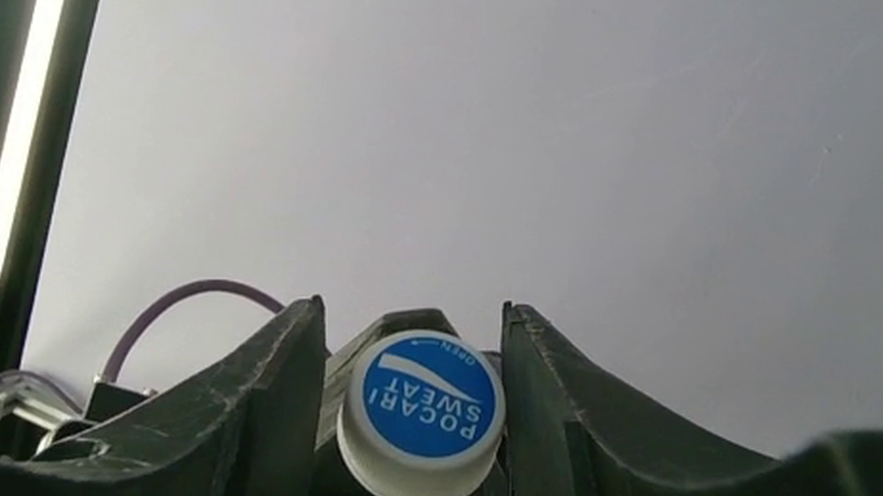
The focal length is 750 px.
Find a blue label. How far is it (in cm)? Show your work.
Location: (430, 397)
Opposite edges: (383, 350), (476, 443)
Size in the image = √((476 - 383)² + (443 - 350)²) = 132 px
Actual size ≈ 2.3 cm
Depth = focal length · actual size / size in the image = 750 · 2.3 / 132 = 13.1 cm
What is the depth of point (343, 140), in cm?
78.4
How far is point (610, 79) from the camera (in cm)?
71.9
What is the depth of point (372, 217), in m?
0.790
